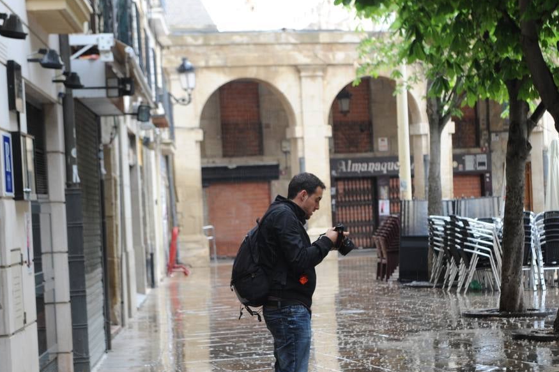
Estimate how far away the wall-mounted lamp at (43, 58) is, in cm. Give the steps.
Endpoints: (32, 57), (61, 69)
True span: about 22.6 cm
Apparent span = sqrt((61 - 32)^2 + (69 - 57)^2) = 31 px
Focal length: about 1160 px
Distance = focal length * true span / apparent span = 1160 * 22.6 / 31 = 845.7 cm
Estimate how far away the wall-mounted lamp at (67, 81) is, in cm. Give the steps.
Endpoints: (52, 79), (84, 86)
True span: about 26.9 cm
Apparent span = sqrt((84 - 52)^2 + (86 - 79)^2) = 33 px
Distance = focal length * true span / apparent span = 1160 * 26.9 / 33 = 945.6 cm
